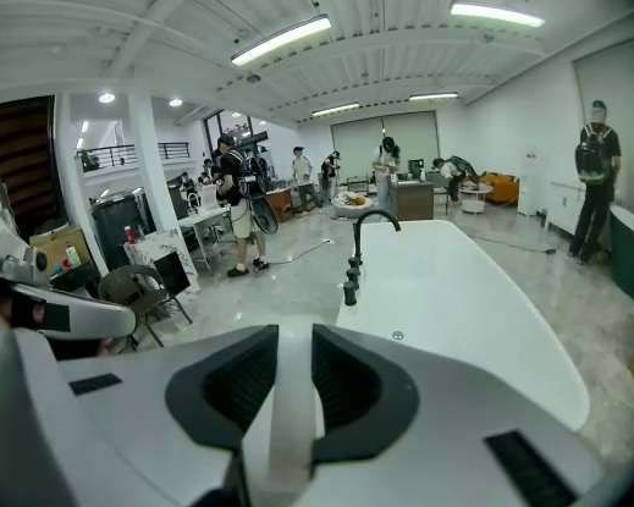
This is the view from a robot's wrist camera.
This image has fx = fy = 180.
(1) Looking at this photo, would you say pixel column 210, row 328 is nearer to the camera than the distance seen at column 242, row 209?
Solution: yes
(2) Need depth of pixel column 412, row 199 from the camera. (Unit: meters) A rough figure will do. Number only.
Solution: 2.09
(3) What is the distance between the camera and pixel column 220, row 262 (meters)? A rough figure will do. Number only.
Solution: 2.52
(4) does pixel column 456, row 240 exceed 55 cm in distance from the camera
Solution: yes
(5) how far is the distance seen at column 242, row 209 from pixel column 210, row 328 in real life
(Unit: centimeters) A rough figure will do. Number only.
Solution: 122
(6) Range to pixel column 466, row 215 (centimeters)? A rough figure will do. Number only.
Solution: 287
